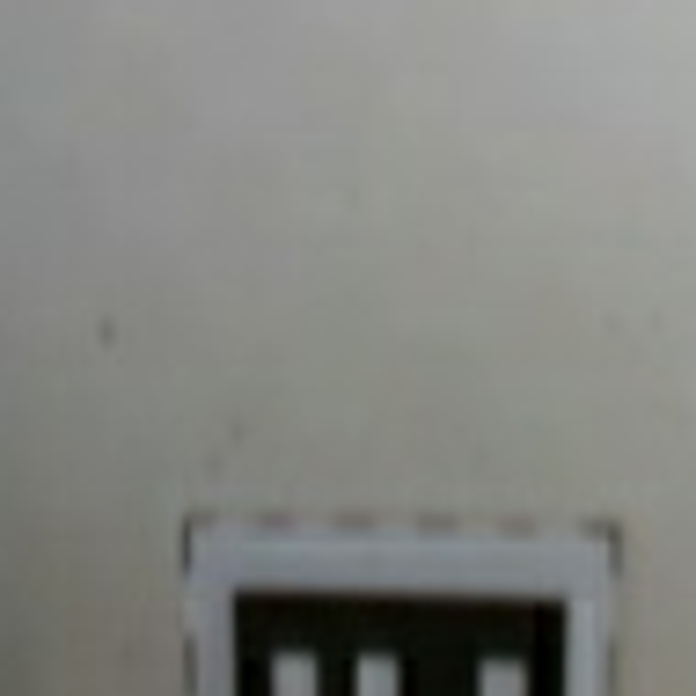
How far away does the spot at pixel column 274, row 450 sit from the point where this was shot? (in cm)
7.2 centimeters
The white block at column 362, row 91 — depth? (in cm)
6.9 centimeters
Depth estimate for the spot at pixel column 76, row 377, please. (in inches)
2.8 inches
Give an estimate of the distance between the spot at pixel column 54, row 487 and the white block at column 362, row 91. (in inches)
0.9 inches
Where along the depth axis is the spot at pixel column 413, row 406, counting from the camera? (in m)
0.072 meters
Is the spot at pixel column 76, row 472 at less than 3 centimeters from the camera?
Nope
